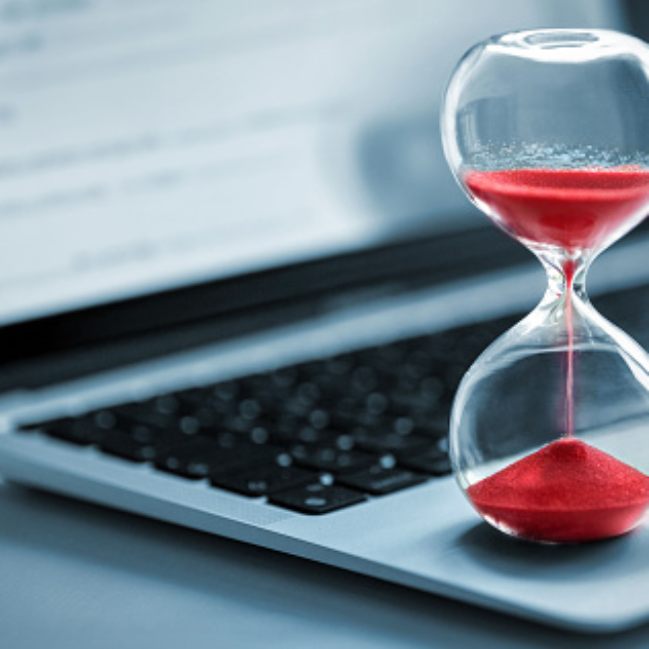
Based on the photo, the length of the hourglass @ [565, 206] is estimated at 11.1 centimetres.
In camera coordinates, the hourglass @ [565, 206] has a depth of 47.6 centimetres.
